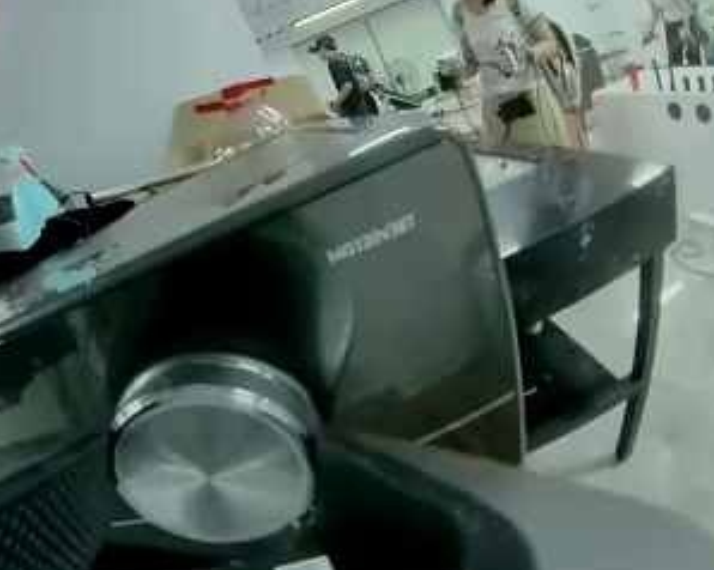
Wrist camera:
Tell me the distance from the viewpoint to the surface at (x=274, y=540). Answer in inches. Roughly 5.1 in.
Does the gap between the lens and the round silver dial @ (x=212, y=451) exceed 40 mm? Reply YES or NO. YES
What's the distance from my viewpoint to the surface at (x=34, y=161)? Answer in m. Roughly 1.090 m from the viewpoint.
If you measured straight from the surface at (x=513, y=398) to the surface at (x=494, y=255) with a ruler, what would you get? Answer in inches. The distance is about 2.2 in.
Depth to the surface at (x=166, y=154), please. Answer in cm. About 133.6 cm from the camera.
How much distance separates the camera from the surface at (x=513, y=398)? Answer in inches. Its depth is about 5.4 in.
